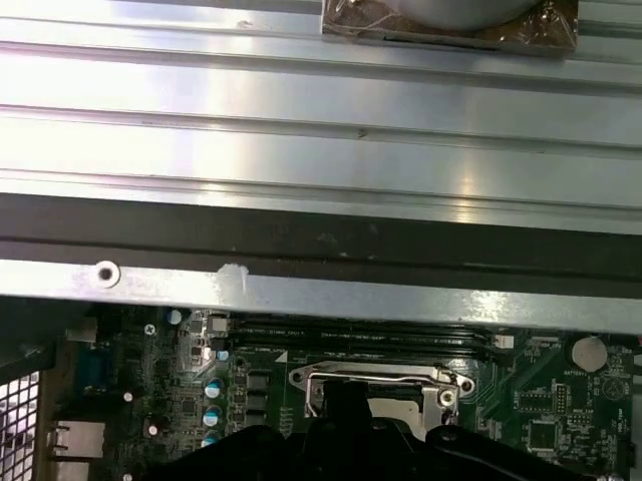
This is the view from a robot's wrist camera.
the point at (213,212) depth from viewpoint (millimeters) = 71
straight-line distance the point at (386,144) to the point at (295,22) (millimeters) = 97
the point at (541,347) z-depth (millimeters) = 222
